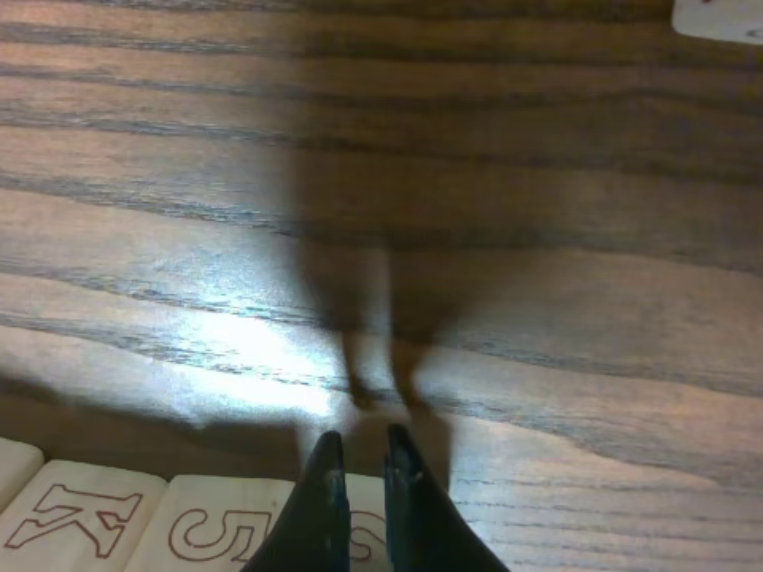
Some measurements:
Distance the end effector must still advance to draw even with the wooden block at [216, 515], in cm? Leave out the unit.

0.6

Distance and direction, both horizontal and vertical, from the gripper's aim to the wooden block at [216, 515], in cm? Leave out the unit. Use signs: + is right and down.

[-2.8, 1.8]

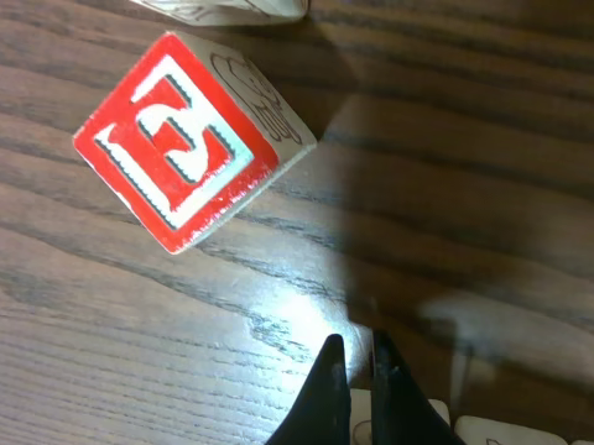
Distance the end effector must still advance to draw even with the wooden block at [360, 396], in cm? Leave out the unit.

1.0

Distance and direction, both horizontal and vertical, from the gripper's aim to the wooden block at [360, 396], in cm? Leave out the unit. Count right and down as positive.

[0.4, 2.1]

